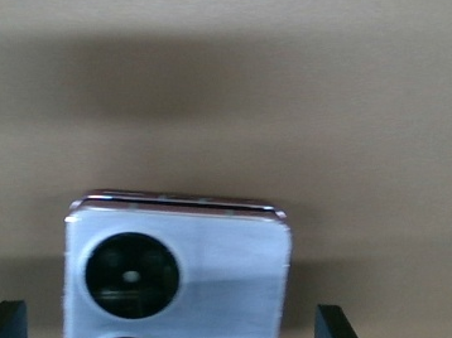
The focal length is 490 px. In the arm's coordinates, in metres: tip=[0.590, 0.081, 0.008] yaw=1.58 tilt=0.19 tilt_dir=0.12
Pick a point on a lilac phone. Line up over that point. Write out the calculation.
Lilac phone: pixel (174, 320)
Spot straight below the gripper: (172, 310)
Offset right in the image ~ 0.001 m
Offset up in the image ~ -0.004 m
Image right, in the arm's axes = (cos(yaw), sin(yaw)) = (cos(1.58), sin(1.58)) = (-0.009, 1.000)
Image up, in the arm's axes = (-sin(yaw), cos(yaw)) = (-1.000, -0.009)
Move = offset right * image right + offset up * image up = 0.001 * (-0.009, 1.000) + (-0.004) * (-1.000, -0.009) = (0.004, 0.001) m
Goal = tip + move = (0.590, 0.081) + (0.004, 0.001) = (0.594, 0.082) m
Length of the move = sqrt(0.004**2 + 0.001**2) = 0.004 m
Lined up to begin with (within 0.02 m)? 0.004 < 0.02, so yes
